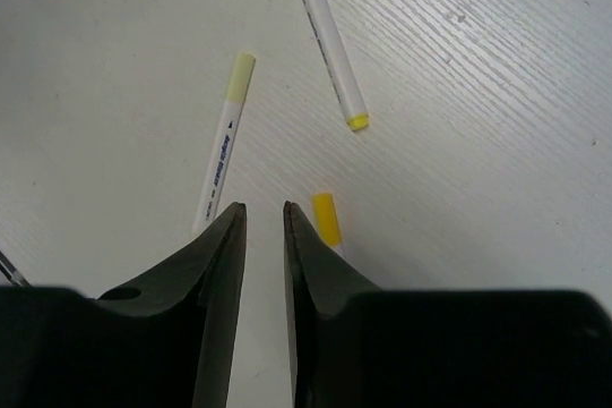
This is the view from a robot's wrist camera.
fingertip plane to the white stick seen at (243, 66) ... 13.5 cm
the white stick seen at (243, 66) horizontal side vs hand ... Left
